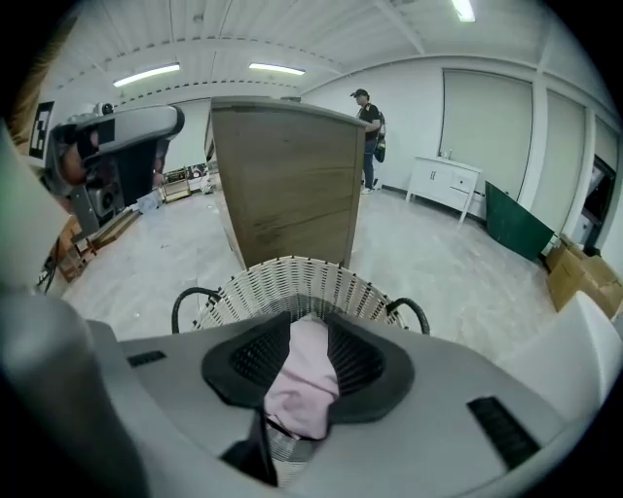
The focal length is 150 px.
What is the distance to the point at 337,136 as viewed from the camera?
14.78 inches

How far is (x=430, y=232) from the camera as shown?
4.280 ft

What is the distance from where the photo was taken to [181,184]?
10.065 feet

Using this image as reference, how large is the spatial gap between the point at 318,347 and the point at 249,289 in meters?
0.279

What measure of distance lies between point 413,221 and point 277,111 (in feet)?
5.967

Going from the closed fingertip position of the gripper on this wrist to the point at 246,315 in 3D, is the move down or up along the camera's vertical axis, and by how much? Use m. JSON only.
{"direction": "down", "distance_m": 0.141}

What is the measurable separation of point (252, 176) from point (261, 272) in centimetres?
23.5

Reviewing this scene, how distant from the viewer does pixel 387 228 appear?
1.382 meters

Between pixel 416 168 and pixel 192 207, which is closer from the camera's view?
pixel 416 168

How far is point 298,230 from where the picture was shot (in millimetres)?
440

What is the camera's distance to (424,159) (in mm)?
1706

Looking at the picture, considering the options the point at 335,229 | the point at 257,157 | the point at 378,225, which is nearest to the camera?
the point at 257,157

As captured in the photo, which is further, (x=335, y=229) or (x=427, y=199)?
(x=427, y=199)

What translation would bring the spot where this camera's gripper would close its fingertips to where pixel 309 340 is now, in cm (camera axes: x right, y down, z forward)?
(0.2, 25.2, 31.0)

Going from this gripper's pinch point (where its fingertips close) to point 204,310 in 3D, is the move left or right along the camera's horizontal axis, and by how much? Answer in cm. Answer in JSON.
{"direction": "left", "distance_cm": 19.8}

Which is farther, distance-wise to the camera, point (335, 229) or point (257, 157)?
point (335, 229)

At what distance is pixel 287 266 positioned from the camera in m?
0.396

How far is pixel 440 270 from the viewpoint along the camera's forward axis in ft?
2.778

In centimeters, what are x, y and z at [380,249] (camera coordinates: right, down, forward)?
(54.1, 4.0, 108.4)

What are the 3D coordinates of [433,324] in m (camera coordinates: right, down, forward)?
(0.605, 0.395, 0.546)

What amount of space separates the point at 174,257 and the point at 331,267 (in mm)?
1410

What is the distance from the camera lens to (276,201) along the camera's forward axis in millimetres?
360

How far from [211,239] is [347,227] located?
128.8 cm

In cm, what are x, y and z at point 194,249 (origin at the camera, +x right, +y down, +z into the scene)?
(-104.7, 4.7, 112.6)

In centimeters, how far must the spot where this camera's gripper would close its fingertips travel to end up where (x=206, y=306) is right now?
24.9

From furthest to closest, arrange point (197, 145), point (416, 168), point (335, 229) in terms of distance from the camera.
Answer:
point (197, 145)
point (416, 168)
point (335, 229)

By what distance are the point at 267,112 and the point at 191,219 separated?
220.1cm
